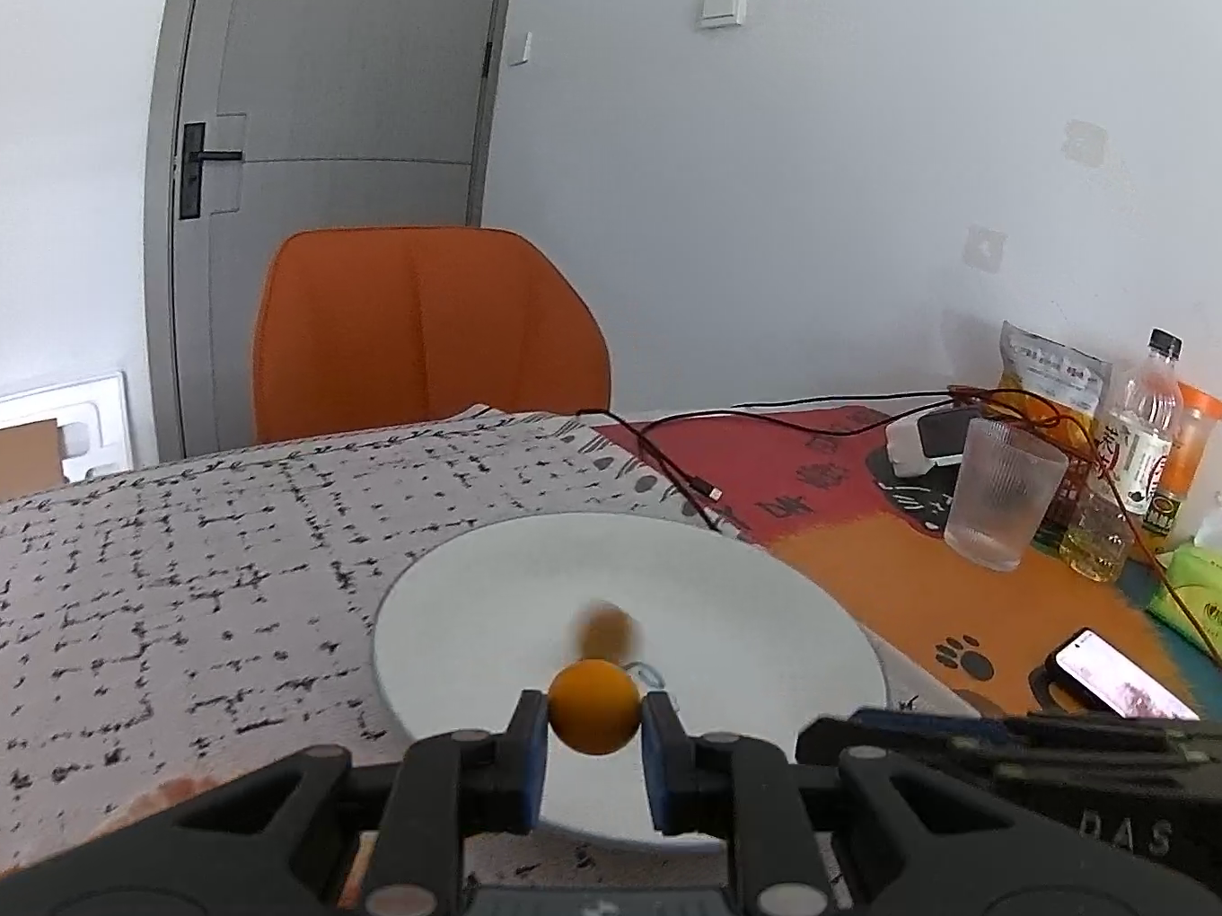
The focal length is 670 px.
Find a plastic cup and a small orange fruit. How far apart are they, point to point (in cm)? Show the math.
Plastic cup: pixel (1010, 473), depth ≈ 42.2 cm
Small orange fruit: pixel (592, 696), depth ≈ 13.6 cm
Gap in the image plane ≈ 31.5 cm
Depth gap = 42.2 - 13.6 = 28.6 cm
Total distance = √(gap in the image plane² + depth gap²) = √(31.5² + 28.6²) = 42.5 cm
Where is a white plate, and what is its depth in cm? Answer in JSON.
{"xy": [751, 647], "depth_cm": 30.4}
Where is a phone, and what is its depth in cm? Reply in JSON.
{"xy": [1085, 664], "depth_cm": 32.7}
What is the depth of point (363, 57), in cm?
122.7
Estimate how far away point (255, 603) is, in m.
0.294
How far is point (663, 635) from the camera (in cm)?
31.3
